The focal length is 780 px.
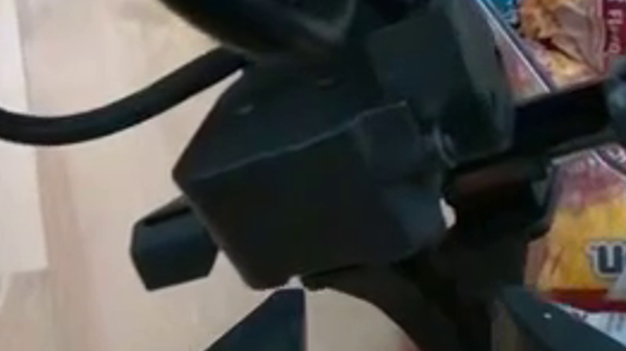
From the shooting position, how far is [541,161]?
0.202m

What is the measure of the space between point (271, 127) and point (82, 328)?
17.5 cm

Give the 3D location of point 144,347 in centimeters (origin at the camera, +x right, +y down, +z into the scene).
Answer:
(-6.2, 6.4, 29.1)

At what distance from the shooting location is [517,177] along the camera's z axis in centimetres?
20.3

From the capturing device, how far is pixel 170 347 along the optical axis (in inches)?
11.50

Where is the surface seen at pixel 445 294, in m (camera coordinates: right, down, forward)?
(0.039, 0.035, 0.223)

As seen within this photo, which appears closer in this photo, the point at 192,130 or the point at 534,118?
the point at 534,118

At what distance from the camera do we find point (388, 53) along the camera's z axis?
5.97 inches

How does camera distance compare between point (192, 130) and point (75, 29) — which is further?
point (75, 29)

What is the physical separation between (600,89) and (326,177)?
0.270 ft

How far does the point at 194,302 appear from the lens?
309mm

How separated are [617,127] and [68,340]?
0.685 feet

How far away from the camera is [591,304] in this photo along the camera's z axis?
0.263 meters

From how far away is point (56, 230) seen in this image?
1.084 ft

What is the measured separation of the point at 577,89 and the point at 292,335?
13.1 cm

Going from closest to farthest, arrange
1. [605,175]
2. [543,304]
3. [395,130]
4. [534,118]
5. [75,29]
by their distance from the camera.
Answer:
[543,304] < [395,130] < [534,118] < [605,175] < [75,29]

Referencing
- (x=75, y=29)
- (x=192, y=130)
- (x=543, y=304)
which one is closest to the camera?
(x=543, y=304)

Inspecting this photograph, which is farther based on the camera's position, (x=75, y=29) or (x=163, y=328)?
(x=75, y=29)

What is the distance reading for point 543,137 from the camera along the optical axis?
197 mm

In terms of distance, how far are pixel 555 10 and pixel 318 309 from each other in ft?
0.587

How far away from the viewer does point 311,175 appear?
0.148 m

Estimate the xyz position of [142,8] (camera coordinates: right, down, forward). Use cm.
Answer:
(-10.2, -10.0, 46.9)
